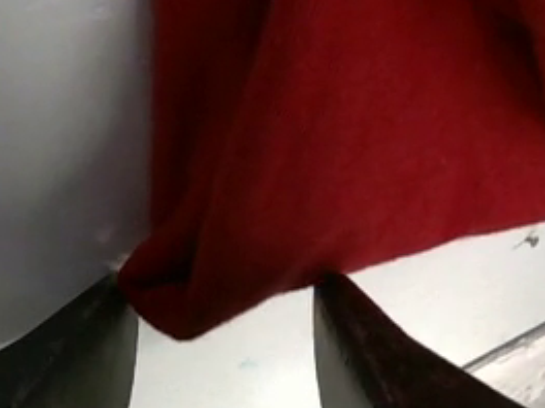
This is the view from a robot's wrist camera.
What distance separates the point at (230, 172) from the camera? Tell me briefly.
The point at (230, 172) lies at roughly 11.7cm from the camera.

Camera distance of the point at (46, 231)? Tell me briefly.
Seen from the camera, the point at (46, 231) lies at a depth of 12.8cm.

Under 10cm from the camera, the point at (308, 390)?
No

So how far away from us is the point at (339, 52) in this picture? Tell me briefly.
The camera is separated from the point at (339, 52) by 10.7cm.

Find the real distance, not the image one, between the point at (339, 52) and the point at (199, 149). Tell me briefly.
The point at (199, 149) lies at a distance from the point at (339, 52) of about 2.9cm.

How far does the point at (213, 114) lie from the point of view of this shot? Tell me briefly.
The distance between the lens and the point at (213, 114) is 11.9cm.

